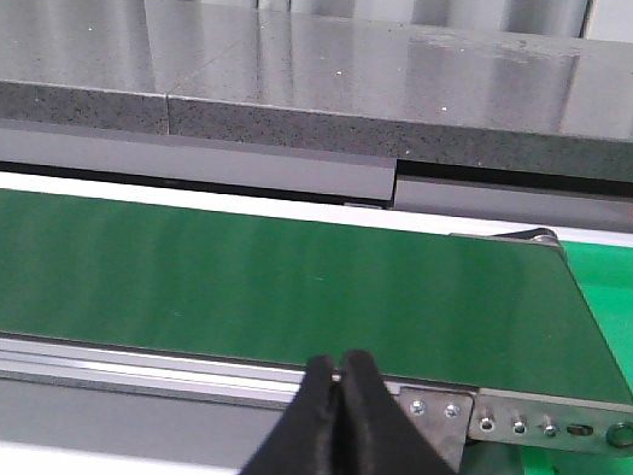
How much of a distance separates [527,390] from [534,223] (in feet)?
1.17

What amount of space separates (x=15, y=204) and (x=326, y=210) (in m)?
0.28

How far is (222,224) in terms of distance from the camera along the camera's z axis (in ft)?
1.29

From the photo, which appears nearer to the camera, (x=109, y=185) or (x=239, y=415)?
(x=239, y=415)

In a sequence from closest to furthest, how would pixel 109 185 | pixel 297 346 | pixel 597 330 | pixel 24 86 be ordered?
pixel 297 346
pixel 597 330
pixel 24 86
pixel 109 185

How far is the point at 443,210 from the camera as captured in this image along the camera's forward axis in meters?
0.60

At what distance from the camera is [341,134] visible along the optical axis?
0.56 meters

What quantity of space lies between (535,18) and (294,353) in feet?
3.26

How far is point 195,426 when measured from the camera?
0.31 metres

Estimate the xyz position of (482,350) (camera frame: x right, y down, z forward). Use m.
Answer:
(0.083, 0.056, 0.295)

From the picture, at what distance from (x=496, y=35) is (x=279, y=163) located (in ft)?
2.02

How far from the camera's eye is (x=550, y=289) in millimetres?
349

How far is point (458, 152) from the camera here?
552 mm

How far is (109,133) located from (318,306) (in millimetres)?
365

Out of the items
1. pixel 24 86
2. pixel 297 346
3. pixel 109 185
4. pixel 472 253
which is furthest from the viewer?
pixel 109 185

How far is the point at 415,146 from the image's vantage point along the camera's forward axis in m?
0.55

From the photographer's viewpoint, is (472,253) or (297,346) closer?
(297,346)

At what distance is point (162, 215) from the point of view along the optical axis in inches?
15.79

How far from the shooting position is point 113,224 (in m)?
0.39

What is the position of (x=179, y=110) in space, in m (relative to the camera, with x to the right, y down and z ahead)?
(-0.128, -0.119, 0.562)

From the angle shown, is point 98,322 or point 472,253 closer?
point 98,322

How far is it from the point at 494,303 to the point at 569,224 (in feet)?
1.00

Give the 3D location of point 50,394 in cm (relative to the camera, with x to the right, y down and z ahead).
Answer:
(-13.8, 8.2, 31.5)
